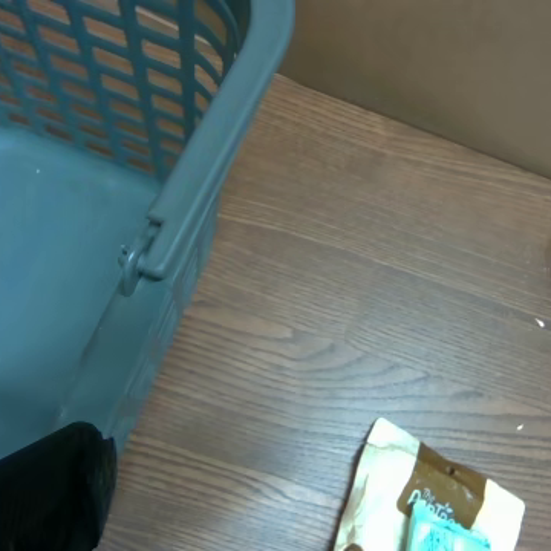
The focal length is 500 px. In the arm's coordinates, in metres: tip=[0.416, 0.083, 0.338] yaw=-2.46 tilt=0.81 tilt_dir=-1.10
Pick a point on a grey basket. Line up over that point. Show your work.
Grey basket: pixel (46, 143)
Where the gripper would land: (256, 447)
Offset right in the picture ≈ -0.196 m
Offset up in the picture ≈ 0.245 m
Picture right, in the arm's axes = (cos(yaw), sin(yaw)) = (cos(-2.46), sin(-2.46)) = (-0.777, -0.630)
Picture up, in the arm's axes = (-sin(yaw), cos(yaw)) = (0.630, -0.777)
Move = offset right × picture right + offset up × picture up = -0.196 × (-0.777, -0.630) + 0.245 × (0.630, -0.777) = (0.307, -0.067) m
Target = tip + move = (0.416, 0.083) + (0.307, -0.067) = (0.723, 0.016) m
Length of the move = √(0.307² + (-0.067)²) = 0.314 m
Lined up already (within 0.02 m)? 0.314 ≥ 0.02, so no
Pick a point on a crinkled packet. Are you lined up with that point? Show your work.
Crinkled packet: pixel (403, 475)
Where the gripper would land: (256, 447)
Offset right in the picture ≈ 0.122 m
Offset up in the picture ≈ -0.021 m
Picture right, in the arm's axes = (cos(yaw), sin(yaw)) = (cos(-2.46), sin(-2.46)) = (-0.777, -0.630)
Picture up, in the arm's axes = (-sin(yaw), cos(yaw)) = (0.630, -0.777)
Move = offset right × picture right + offset up × picture up = 0.122 × (-0.777, -0.630) + (-0.021) × (0.630, -0.777) = (-0.108, -0.061) m
Target = tip + move = (0.416, 0.083) + (-0.108, -0.061) = (0.308, 0.022) m
Length of the move = √((-0.108)² + (-0.061)²) = 0.124 m
Lined up (within 0.02 m)? 0.124 ≥ 0.02, so no
